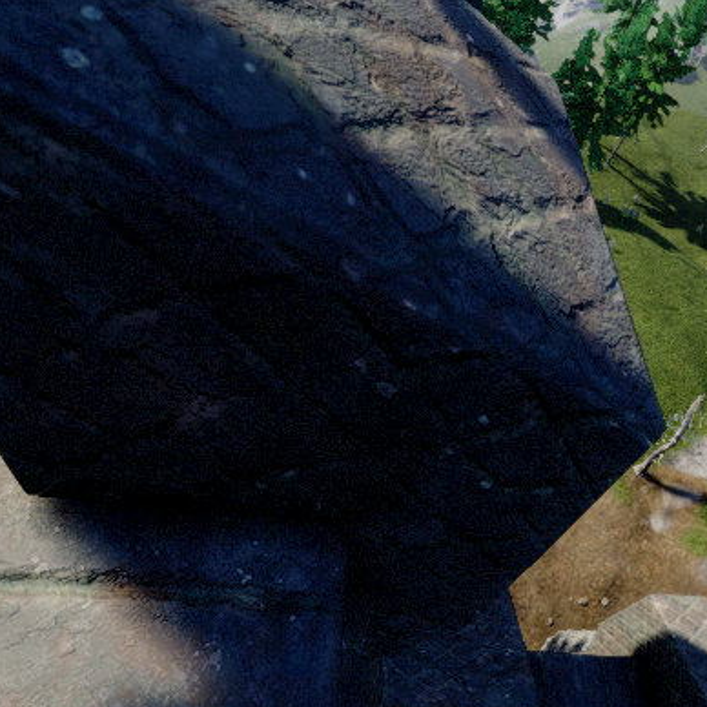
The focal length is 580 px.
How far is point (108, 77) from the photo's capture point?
0.69 m

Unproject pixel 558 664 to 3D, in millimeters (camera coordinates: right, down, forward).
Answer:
(2165, 3282, 5705)

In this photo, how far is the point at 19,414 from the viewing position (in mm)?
1044

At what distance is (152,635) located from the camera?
1.13 meters

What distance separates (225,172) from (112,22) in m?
0.22

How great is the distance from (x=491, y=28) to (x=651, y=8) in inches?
1432

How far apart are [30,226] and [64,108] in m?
0.15

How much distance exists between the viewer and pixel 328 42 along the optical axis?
1051mm

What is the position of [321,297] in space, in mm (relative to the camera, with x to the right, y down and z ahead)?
(-37, -70, 788)

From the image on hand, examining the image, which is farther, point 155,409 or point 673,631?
point 673,631

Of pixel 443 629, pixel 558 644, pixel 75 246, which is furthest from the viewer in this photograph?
pixel 558 644

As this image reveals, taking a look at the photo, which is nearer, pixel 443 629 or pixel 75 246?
pixel 75 246

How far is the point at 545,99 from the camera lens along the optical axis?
5.45 feet

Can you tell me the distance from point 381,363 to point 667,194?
162ft

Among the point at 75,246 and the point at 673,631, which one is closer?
the point at 75,246

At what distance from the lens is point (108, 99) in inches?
26.5

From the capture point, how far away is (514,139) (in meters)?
1.33

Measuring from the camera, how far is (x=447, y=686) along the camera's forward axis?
4.64m

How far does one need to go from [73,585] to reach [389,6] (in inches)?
53.3

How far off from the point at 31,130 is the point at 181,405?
1.53ft

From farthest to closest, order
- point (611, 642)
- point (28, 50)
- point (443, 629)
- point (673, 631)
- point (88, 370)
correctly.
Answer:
1. point (611, 642)
2. point (673, 631)
3. point (443, 629)
4. point (88, 370)
5. point (28, 50)

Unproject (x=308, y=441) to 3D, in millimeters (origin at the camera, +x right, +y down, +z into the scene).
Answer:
(-74, 162, 1057)

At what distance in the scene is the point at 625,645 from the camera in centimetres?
609
